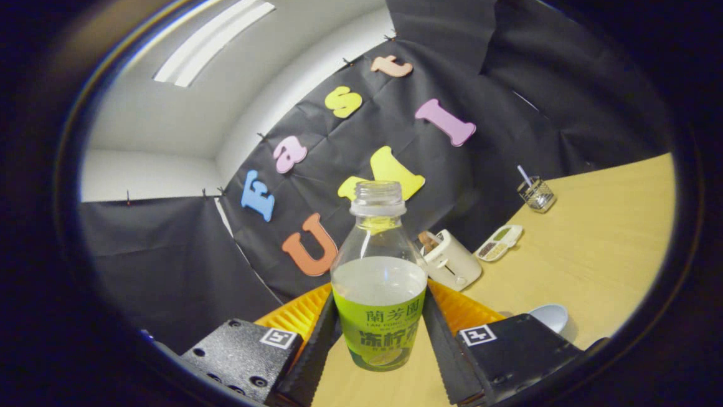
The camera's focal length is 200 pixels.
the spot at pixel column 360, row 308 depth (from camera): 10 centimetres
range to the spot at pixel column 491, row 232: 68 centimetres
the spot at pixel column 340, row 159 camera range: 91 centimetres
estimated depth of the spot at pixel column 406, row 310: 10 centimetres
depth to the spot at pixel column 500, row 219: 67 centimetres
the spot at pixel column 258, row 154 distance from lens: 111 centimetres
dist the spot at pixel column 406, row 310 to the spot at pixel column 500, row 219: 78 centimetres
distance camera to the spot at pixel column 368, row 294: 10 centimetres
